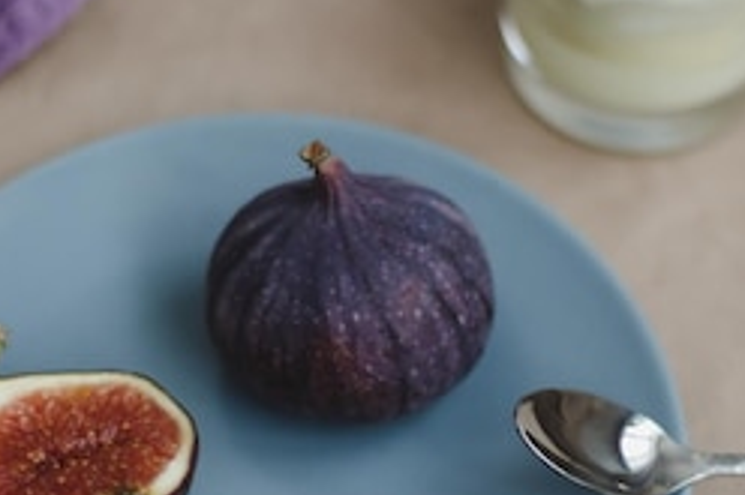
Quick one: is the whole purple fig at (349, 295) under 0.13 metres wide? Answer yes or no.

Yes

Give me the range from the camera to the silver spoon. Round it.

~0.65 metres

What's the depth of the whole purple fig at (349, 295) in this frame? Round it.

~0.64 metres

